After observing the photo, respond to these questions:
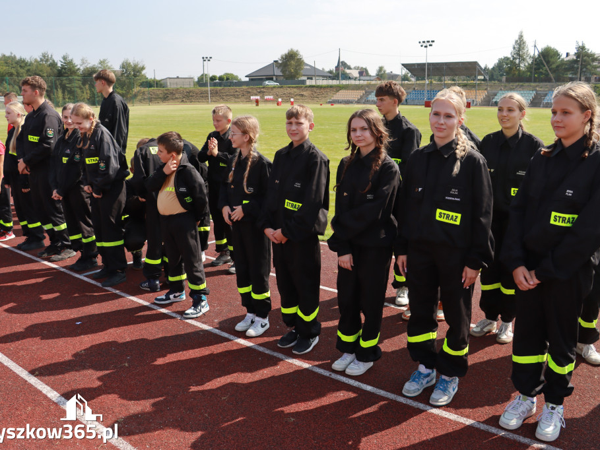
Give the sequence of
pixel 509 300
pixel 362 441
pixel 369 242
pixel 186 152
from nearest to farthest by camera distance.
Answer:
pixel 362 441 → pixel 369 242 → pixel 509 300 → pixel 186 152

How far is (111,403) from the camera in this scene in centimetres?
384

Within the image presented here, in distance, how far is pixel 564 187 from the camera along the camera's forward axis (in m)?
3.15

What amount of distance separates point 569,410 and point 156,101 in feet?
259

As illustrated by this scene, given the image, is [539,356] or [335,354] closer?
[539,356]

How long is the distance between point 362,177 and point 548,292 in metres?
1.60

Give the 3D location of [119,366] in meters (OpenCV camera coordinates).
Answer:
(-1.63, 1.28, 4.42)

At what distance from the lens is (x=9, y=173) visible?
27.3ft

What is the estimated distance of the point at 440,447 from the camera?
3.25m

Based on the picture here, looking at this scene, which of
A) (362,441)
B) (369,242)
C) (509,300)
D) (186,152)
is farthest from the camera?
(186,152)

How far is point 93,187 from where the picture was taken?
20.8 ft

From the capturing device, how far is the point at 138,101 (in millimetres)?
72683

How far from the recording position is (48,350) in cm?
475

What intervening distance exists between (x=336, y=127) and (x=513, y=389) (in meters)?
26.5

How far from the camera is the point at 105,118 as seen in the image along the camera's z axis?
7.64 meters

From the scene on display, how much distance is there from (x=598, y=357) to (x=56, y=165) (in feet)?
23.1

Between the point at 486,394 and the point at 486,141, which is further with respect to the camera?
the point at 486,141

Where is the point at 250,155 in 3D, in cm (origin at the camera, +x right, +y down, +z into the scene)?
(-49, -69, 487)

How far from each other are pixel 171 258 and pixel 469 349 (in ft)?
11.1

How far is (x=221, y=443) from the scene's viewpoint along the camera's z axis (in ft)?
10.9

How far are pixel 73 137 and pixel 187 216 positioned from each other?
260 centimetres

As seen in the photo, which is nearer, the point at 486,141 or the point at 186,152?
the point at 486,141

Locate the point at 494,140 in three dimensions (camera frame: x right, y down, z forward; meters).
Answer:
(1.88, -0.82, 4.67)
